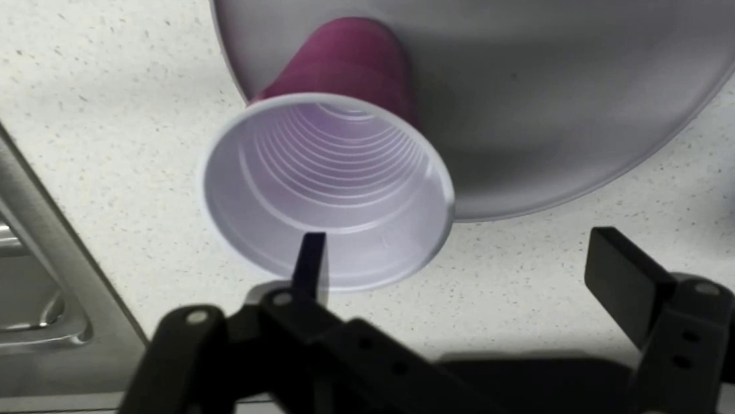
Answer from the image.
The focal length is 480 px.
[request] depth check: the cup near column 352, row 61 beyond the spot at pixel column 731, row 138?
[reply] no
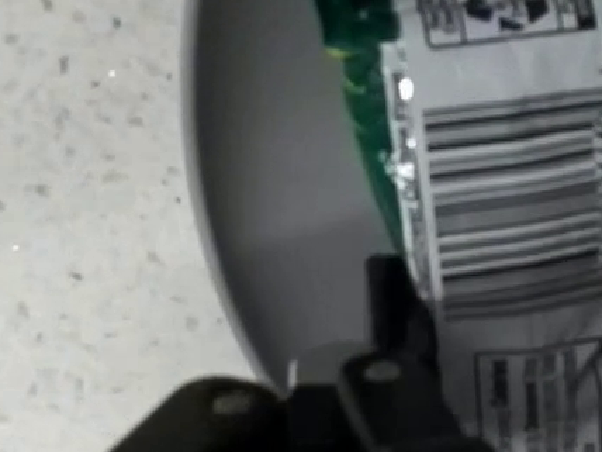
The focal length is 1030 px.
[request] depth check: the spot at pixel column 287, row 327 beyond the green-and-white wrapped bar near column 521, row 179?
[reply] yes
